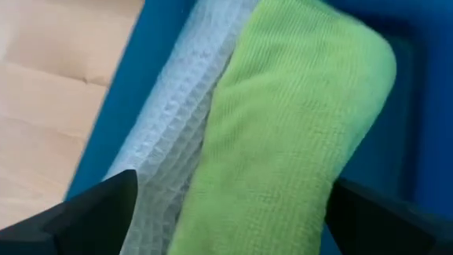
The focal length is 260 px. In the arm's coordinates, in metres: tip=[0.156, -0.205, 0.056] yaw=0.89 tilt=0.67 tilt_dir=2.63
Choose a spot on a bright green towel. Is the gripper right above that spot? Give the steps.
Bright green towel: at (279, 157)
Spot straight below the gripper: (231, 184)
Offset right in the image: about 0.019 m
Offset up in the image: about 0.009 m
Image right, in the arm's axes = (cos(yaw), sin(yaw)) = (cos(0.89), sin(0.89)) = (0.629, 0.777)
Image up, in the arm's axes = (-sin(yaw), cos(yaw)) = (-0.777, 0.629)
Move = offset right * image right + offset up * image up = 0.019 * (0.629, 0.777) + 0.009 * (-0.777, 0.629) = (0.005, 0.020) m
New position = tip + move = (0.156, -0.205) + (0.005, 0.020) = (0.161, -0.185) m
Length of the move = sqrt(0.005^2 + 0.020^2) = 0.021 m
Lined up (within 0.02 m)? 0.021 >= 0.02, so no
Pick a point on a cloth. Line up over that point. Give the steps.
Cloth: at (159, 151)
Spot straight below the gripper: (231, 184)
Offset right in the image: about -0.034 m
Offset up in the image: about 0.017 m
Image right, in the arm's axes = (cos(yaw), sin(yaw)) = (cos(0.89), sin(0.89)) = (0.629, 0.777)
Image up, in the arm's axes = (-sin(yaw), cos(yaw)) = (-0.777, 0.629)
Move = offset right * image right + offset up * image up = -0.034 * (0.629, 0.777) + 0.017 * (-0.777, 0.629) = (-0.035, -0.016) m
New position = tip + move = (0.156, -0.205) + (-0.035, -0.016) = (0.121, -0.221) m
Length of the move = sqrt((-0.035)^2 + (-0.016)^2) = 0.038 m
Already lined up (within 0.02 m)? 0.038 >= 0.02, so no
